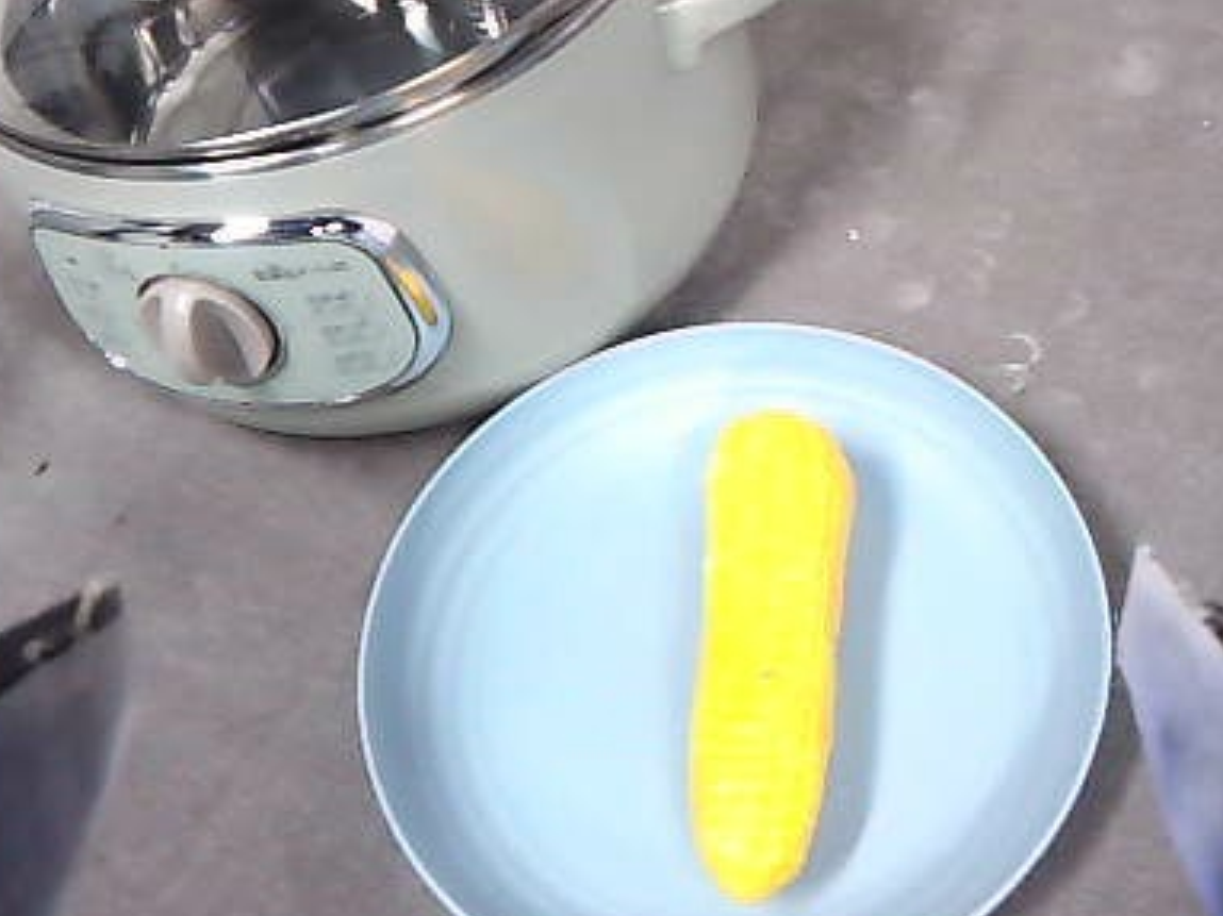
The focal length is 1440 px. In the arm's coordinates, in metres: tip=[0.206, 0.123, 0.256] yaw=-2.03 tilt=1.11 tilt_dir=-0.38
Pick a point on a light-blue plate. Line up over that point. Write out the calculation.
Light-blue plate: at (534, 614)
Where the gripper would land: below the picture
Gap right in the picture ≈ -0.066 m
Gap up in the picture ≈ 0.151 m
Picture right, in the arm's axes = (cos(yaw), sin(yaw)) = (cos(-2.03), sin(-2.03)) = (-0.443, -0.896)
Picture up, in the arm's axes = (-sin(yaw), cos(yaw)) = (0.896, -0.443)
Move = gap right × picture right + gap up × picture up = -0.066 × (-0.443, -0.896) + 0.151 × (0.896, -0.443) = (0.165, -0.008) m
Target = tip + move = (0.206, 0.123) + (0.165, -0.008) = (0.371, 0.115) m
Distance to move = √(0.165² + (-0.008)²) = 0.165 m
Lined up before the move (within 0.02 m)? 0.165 ≥ 0.02, so no
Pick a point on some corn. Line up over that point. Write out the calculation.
Corn: at (777, 470)
Where the gripper would land: below the picture
Gap right in the picture ≈ 0.007 m
Gap up in the picture ≈ 0.168 m
Picture right, in the arm's axes = (cos(yaw), sin(yaw)) = (cos(-2.03), sin(-2.03)) = (-0.443, -0.896)
Picture up, in the arm's axes = (-sin(yaw), cos(yaw)) = (0.896, -0.443)
Move = gap right × picture right + gap up × picture up = 0.007 × (-0.443, -0.896) + 0.168 × (0.896, -0.443) = (0.147, -0.081) m
Target = tip + move = (0.206, 0.123) + (0.147, -0.081) = (0.353, 0.042) m
Distance to move = √(0.147² + (-0.081)²) = 0.168 m
Lined up before the move (within 0.02 m)? 0.168 ≥ 0.02, so no
